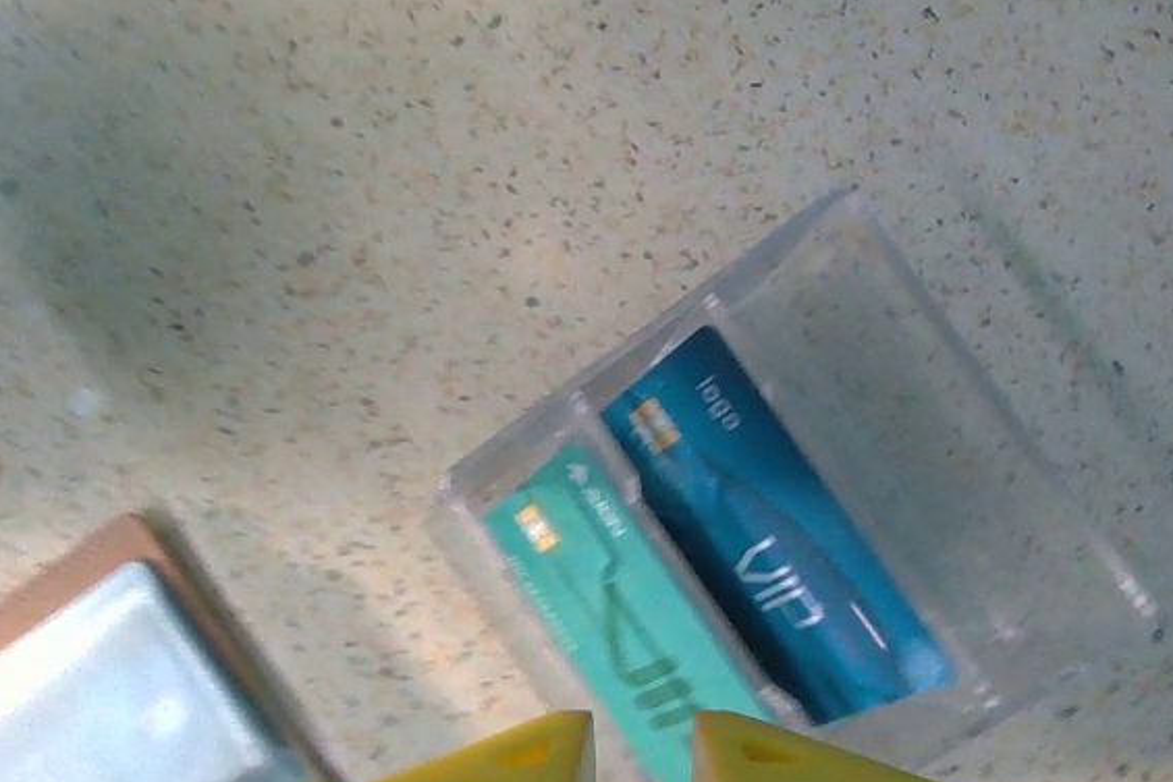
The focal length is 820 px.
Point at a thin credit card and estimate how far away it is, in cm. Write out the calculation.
Position in the image: (775, 546)
Endpoints: (651, 370), (884, 704)
Apparent size = sqrt((884 - 651)**2 + (704 - 370)**2) = 407 px
Physical size ~ 8.4 cm
Distance = focal length * physical size / apparent size = 820 * 8.4 / 407 = 16.9 cm
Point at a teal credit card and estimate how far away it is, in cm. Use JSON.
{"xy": [632, 629], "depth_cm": 18.0}
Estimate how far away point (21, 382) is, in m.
0.218
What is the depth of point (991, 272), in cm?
21.9
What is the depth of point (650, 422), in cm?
17.7
